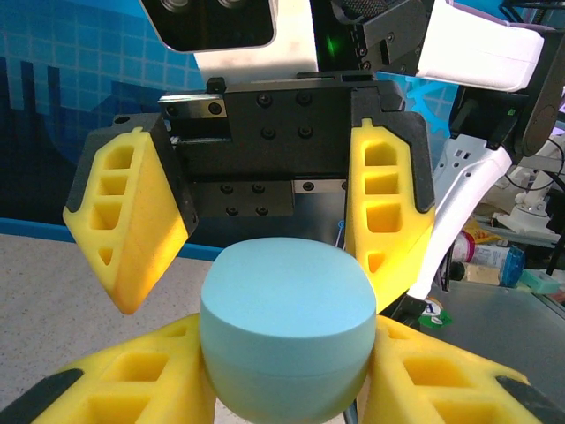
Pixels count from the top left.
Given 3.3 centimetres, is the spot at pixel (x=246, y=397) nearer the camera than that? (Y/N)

N

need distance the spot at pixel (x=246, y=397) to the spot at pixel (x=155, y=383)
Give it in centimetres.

~1.8 centimetres

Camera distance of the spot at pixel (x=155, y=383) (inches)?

~2.3 inches

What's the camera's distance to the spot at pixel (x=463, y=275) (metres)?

~0.777 metres

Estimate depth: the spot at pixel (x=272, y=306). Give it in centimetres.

~6.7 centimetres

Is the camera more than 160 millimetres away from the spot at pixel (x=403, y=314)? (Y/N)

Y

